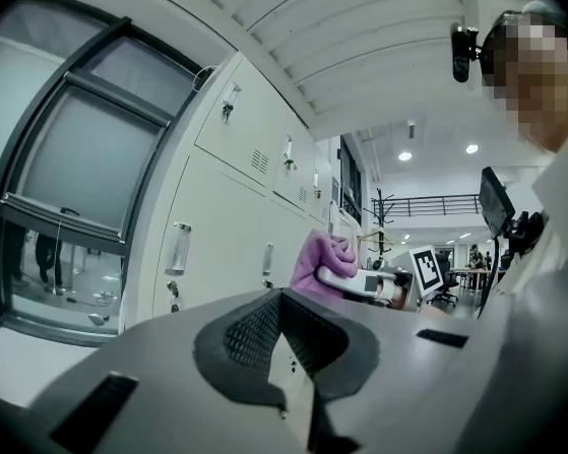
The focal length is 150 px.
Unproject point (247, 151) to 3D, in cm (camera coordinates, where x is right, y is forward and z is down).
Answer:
(-11.1, 42.4, -22.7)

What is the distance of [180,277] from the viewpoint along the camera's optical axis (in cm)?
28.3

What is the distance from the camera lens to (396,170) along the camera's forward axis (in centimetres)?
538.9

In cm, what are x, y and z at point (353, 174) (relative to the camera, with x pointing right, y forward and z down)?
(245.5, 497.8, -184.3)

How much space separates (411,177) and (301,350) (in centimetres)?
755.0

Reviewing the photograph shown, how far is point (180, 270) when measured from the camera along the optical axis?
0.930 feet

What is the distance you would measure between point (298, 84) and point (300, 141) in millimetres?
1272

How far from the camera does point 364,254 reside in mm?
1707

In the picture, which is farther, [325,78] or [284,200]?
[325,78]

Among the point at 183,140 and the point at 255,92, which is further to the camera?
the point at 255,92

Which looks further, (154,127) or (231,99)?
(154,127)

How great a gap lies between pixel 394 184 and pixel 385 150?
160.2cm

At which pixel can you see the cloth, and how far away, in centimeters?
(322,261), 18.2 centimeters

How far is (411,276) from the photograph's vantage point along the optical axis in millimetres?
162

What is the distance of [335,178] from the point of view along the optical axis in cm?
245.6

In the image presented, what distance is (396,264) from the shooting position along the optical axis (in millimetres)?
197

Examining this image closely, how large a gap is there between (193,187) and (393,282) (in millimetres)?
401

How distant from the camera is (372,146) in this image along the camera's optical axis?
434.0cm
